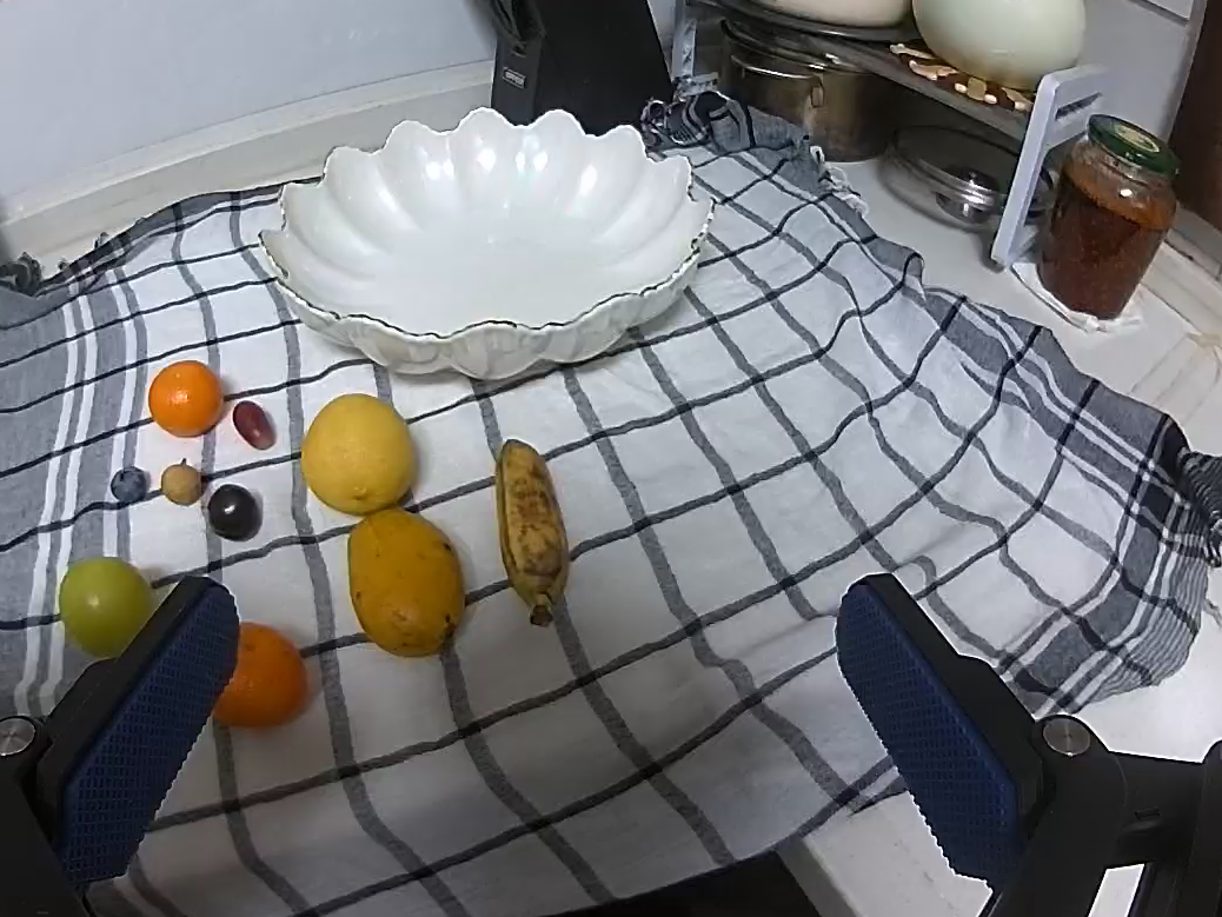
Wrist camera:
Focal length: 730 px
**Measuring each object's horizontal distance from the right edge of the image, which is closer, the green apple or the banana?**
The banana

**Which side of the banana, left or right in the image, would need padding to protect it from a sideways knock against the green apple?**
Left

